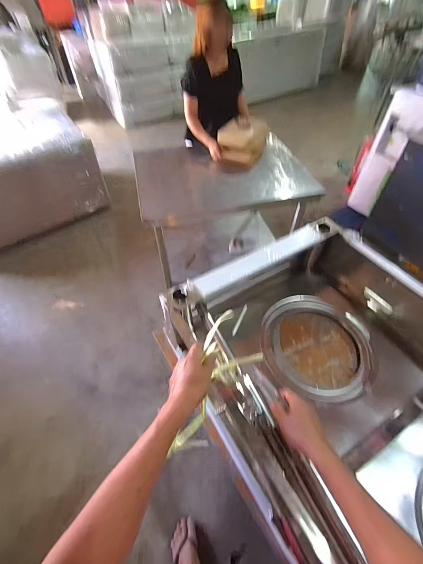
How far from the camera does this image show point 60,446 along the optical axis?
1.43 meters

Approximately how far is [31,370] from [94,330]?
407 millimetres

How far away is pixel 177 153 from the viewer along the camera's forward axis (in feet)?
6.19

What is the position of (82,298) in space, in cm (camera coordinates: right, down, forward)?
(-99.2, 11.8, 210.1)

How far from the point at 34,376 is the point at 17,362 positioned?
0.539 feet

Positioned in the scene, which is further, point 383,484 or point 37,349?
point 37,349

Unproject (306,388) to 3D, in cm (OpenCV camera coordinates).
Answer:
(27.5, 30.7, 81.7)

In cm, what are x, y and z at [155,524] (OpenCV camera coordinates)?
(-23.3, 100.6, 118.4)

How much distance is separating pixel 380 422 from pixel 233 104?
1873mm

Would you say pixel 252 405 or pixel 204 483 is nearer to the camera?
pixel 252 405

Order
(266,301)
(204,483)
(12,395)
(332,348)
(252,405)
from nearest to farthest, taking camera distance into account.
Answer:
1. (252,405)
2. (332,348)
3. (266,301)
4. (204,483)
5. (12,395)

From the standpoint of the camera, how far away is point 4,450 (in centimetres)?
141.8

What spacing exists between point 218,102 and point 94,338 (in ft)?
5.59

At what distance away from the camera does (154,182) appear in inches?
75.99

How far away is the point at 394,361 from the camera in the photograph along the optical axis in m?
0.85

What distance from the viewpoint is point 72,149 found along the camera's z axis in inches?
92.69

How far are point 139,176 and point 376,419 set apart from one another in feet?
5.89

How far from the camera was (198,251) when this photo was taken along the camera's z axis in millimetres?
2265

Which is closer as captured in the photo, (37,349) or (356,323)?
(356,323)

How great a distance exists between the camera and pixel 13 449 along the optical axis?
1422mm

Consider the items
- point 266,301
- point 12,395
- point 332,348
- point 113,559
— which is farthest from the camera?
point 12,395

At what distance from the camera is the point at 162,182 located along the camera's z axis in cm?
195.3

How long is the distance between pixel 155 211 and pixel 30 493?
1.74 meters
